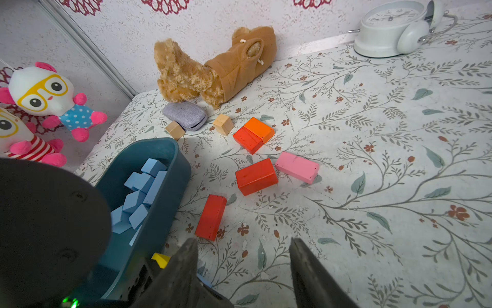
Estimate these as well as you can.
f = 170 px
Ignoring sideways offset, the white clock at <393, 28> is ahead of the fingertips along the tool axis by 32.2 centimetres.
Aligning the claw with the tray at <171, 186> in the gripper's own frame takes 12.0 centimetres to the left and 8.4 centimetres down.
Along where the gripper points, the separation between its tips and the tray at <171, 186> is 16.1 centimetres.
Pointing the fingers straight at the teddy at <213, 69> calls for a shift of 7.1 centimetres to the left and 6.7 centimetres up.
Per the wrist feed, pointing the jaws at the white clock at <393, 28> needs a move up.
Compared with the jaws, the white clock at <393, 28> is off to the right.
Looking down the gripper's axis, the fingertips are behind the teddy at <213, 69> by 35.1 centimetres.
